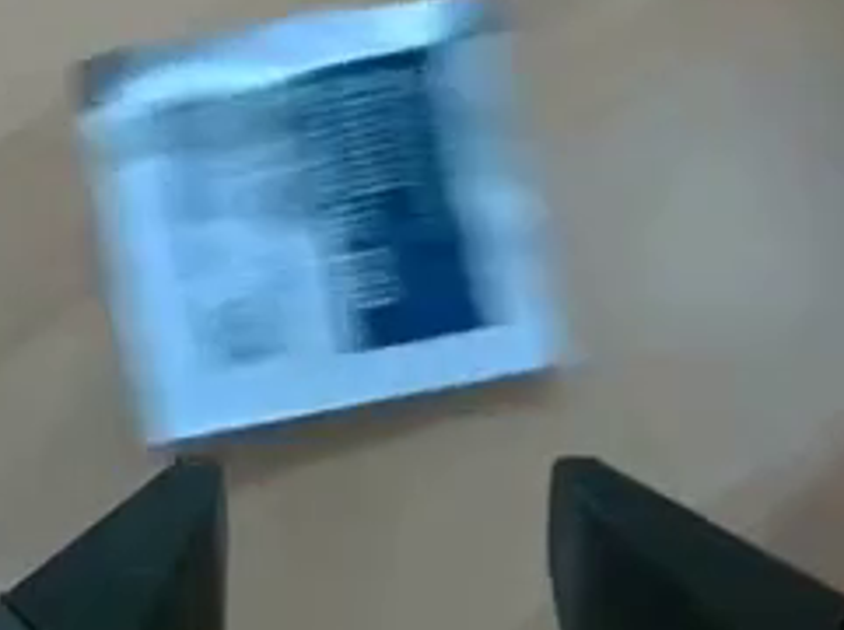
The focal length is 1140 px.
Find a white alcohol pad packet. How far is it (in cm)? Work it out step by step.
Location: (306, 159)
Opposite edges: (101, 254), (528, 172)
Apparent size = sqrt((528 - 101)**2 + (254 - 172)**2) = 435 px
Physical size ~ 5.6 cm
Distance = focal length * physical size / apparent size = 1140 * 5.6 / 435 = 14.7 cm
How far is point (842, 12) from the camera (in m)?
0.150
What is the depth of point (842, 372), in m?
0.149
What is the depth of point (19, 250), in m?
0.145
